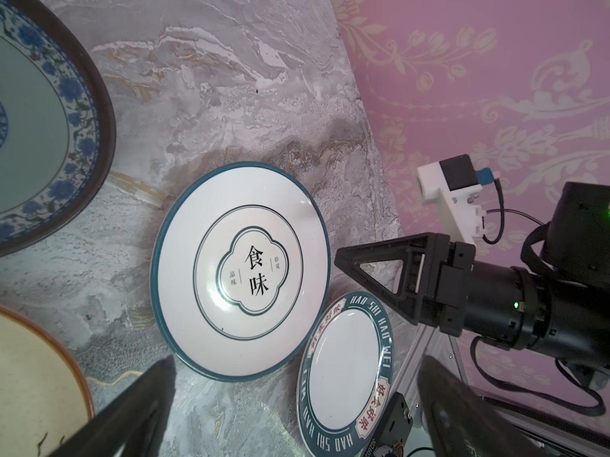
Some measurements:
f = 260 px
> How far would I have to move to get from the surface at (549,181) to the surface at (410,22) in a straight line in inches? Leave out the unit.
10.6
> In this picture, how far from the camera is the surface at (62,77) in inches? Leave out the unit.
6.1
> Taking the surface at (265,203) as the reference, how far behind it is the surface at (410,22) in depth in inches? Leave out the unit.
3.7
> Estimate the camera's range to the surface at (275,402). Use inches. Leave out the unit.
10.5
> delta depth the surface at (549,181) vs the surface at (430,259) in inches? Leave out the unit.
6.0
